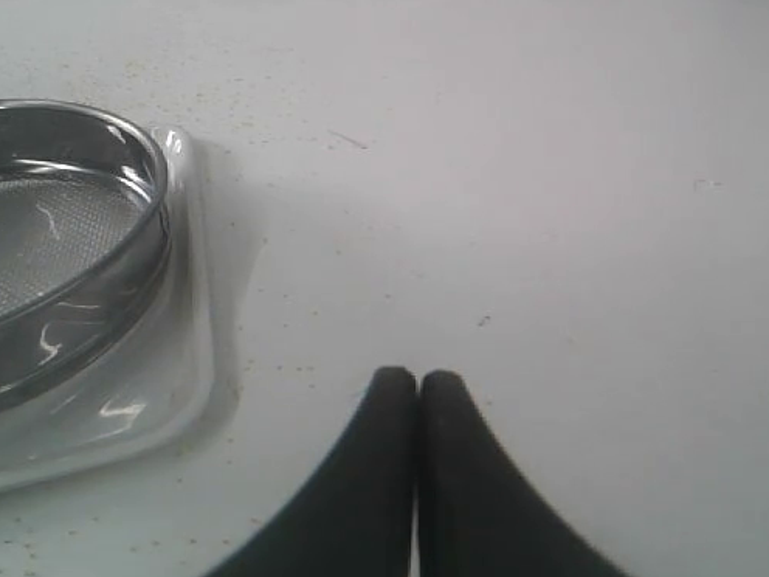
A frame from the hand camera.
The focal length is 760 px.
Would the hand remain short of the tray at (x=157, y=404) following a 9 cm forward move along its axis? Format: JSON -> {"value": true}
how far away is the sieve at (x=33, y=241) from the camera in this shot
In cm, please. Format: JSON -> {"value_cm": 39.5}
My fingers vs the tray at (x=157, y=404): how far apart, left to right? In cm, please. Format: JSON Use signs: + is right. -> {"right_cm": -10.7}
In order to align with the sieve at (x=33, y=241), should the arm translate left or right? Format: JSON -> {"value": "left"}
